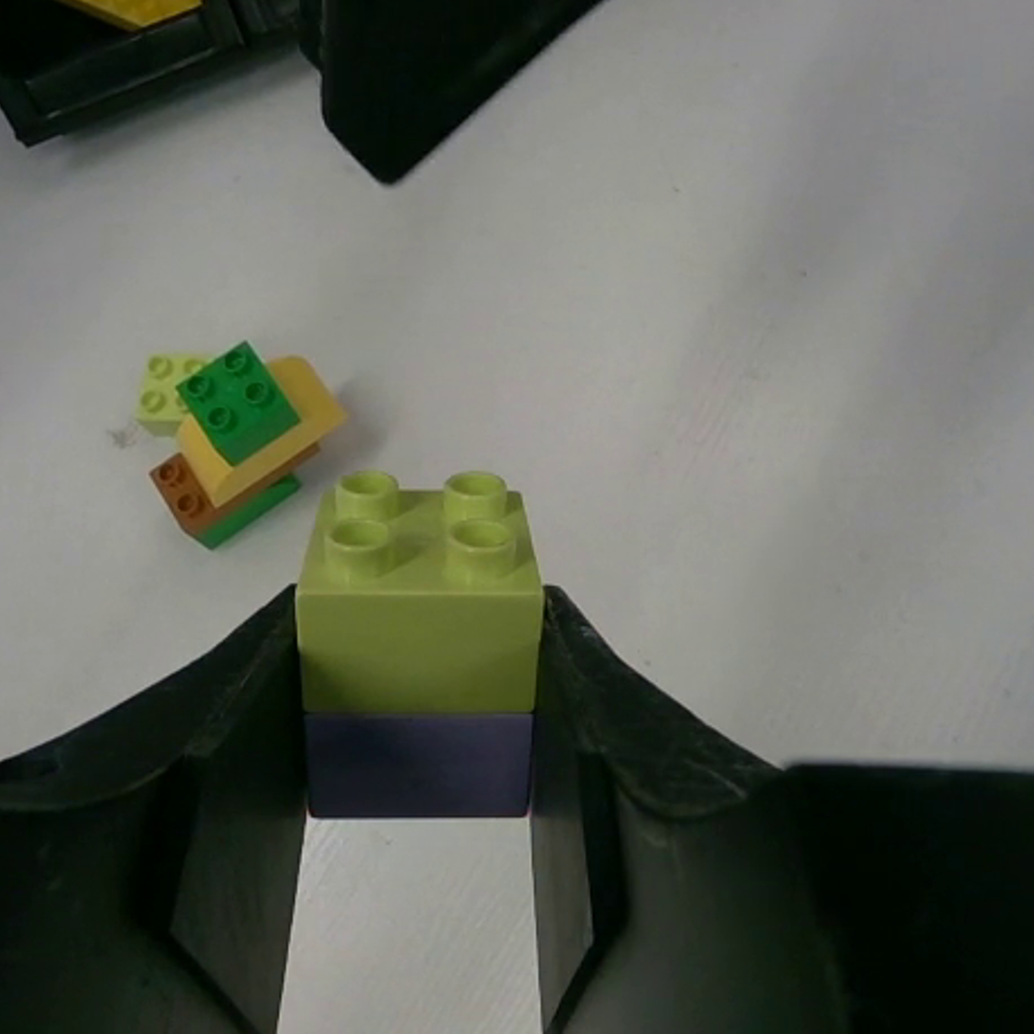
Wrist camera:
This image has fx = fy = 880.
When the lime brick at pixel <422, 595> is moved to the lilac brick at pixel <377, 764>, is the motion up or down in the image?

down

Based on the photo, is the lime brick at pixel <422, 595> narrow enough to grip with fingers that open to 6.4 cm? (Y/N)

Y

